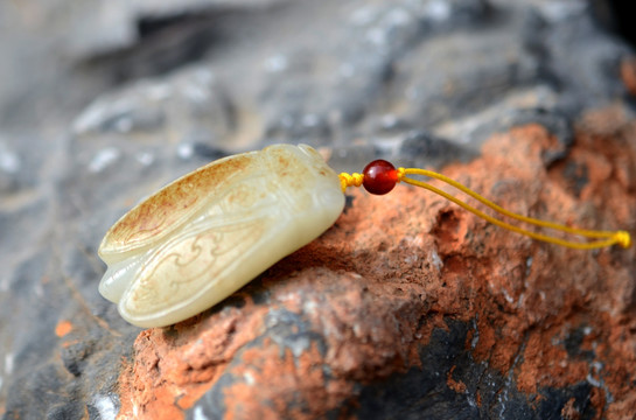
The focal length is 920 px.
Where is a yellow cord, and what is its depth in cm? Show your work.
Position in the image: (587, 233)
Edge pixels: (342, 173), (627, 247)
Apparent span = √((627 - 342)² + (247 - 173)²) = 294 px
Actual span ≈ 7.1 cm
Depth = focal length · actual span / apparent span = 920 · 7.1 / 294 = 22.2 cm
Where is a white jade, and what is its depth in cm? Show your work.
Position in the image: (216, 231)
Edge pixels: (102, 294), (330, 168)
Apparent span = √((330 - 102)² + (294 - 168)²) = 260 px
Actual span ≈ 5.3 cm
Depth = focal length · actual span / apparent span = 920 · 5.3 / 260 = 18.8 cm
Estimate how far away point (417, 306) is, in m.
0.186
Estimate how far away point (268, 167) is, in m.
0.190
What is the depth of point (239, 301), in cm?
18.1
